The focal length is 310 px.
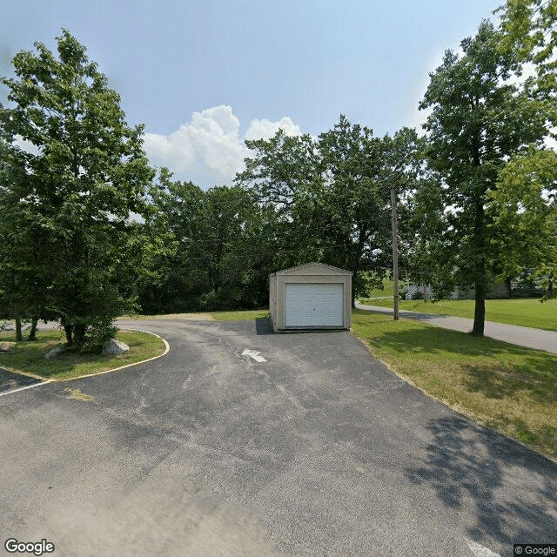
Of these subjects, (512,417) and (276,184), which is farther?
(276,184)

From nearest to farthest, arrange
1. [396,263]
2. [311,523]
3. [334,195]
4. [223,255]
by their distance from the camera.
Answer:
[311,523] → [396,263] → [334,195] → [223,255]

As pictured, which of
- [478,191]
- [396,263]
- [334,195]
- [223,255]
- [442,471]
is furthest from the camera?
[223,255]

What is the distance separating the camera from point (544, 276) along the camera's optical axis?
12.4 meters

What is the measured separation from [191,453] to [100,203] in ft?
28.5

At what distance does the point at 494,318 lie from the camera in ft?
75.7

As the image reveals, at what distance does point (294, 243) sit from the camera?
27484 mm

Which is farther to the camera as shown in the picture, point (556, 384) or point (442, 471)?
point (556, 384)

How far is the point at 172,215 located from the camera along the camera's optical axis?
3581 cm

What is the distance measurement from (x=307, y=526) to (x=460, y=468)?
8.90 feet

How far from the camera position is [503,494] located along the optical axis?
407 centimetres

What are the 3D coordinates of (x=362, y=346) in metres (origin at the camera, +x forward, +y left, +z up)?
(12.12, -3.31, -2.69)

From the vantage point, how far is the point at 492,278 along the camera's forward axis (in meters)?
14.4

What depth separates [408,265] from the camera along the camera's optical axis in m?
26.9

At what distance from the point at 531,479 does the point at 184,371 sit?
26.1ft

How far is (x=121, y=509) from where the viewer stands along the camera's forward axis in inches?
145

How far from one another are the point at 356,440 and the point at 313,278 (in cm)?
1025

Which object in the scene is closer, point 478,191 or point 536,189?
point 536,189

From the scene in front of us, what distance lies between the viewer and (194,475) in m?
4.34

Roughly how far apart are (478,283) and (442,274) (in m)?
1.78

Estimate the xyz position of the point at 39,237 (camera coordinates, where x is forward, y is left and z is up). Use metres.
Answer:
(9.58, 7.44, 1.29)

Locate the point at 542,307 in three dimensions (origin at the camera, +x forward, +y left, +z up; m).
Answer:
(30.67, -26.33, -2.91)

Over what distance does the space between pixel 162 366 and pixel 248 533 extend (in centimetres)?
696
